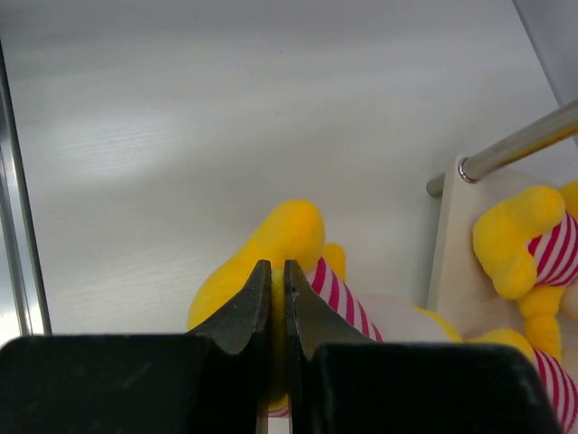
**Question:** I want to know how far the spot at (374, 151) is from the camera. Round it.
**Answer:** about 0.44m

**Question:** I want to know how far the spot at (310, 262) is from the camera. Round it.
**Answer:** about 0.16m

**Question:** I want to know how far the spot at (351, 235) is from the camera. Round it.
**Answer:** about 0.41m

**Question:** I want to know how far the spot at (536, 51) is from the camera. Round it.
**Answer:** about 0.55m

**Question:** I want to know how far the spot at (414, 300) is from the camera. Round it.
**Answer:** about 0.41m

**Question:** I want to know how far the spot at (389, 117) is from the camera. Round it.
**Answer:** about 0.46m

